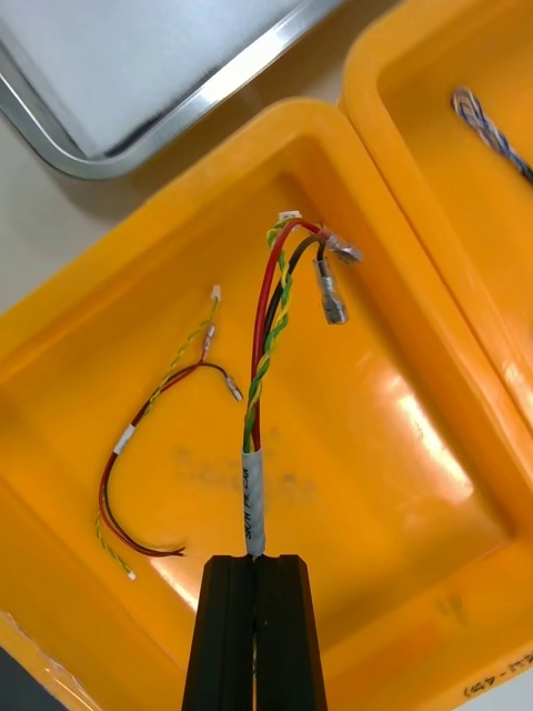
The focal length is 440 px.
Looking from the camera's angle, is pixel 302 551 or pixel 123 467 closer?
pixel 123 467

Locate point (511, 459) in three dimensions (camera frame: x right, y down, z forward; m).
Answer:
(0.135, 0.056, 0.232)

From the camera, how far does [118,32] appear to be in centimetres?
22.9

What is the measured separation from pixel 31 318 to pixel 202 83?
0.154 meters

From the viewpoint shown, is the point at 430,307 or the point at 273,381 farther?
the point at 273,381

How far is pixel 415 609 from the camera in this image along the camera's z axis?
319 mm

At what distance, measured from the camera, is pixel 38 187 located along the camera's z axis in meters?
0.252

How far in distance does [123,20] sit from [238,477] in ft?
0.892

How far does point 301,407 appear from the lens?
11.24 inches

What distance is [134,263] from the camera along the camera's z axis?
20.1cm

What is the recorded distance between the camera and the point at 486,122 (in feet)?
0.811

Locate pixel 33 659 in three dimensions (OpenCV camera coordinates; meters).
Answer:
(-0.129, 0.175, 0.249)

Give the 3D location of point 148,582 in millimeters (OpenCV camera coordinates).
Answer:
(-77, 162, 310)

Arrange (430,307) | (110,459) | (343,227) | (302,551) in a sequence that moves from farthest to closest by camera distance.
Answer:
1. (302,551)
2. (110,459)
3. (343,227)
4. (430,307)

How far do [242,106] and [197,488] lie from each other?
237 millimetres

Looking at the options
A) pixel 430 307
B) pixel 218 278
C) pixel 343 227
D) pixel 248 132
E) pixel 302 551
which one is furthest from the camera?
pixel 302 551

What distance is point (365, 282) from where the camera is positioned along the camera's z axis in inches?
10.45

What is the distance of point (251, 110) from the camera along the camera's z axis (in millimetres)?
246

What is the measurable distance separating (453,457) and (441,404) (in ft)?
0.140

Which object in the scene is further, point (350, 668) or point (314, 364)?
point (350, 668)

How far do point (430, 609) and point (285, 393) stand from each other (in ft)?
0.630

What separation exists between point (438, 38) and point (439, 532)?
0.983ft

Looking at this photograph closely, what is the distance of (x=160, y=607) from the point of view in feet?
1.034
